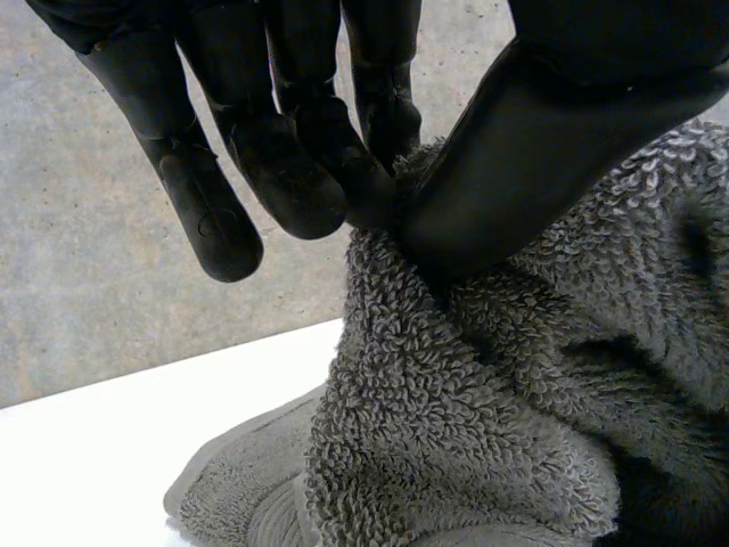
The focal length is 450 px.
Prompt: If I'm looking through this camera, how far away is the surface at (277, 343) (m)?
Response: 0.573 metres

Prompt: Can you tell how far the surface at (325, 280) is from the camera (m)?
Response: 0.631 metres

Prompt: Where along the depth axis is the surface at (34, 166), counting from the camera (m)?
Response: 0.516 metres

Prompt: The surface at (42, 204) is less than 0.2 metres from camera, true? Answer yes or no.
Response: No

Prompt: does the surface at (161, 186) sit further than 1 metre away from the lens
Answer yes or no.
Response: No

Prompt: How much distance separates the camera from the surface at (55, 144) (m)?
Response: 0.519 metres

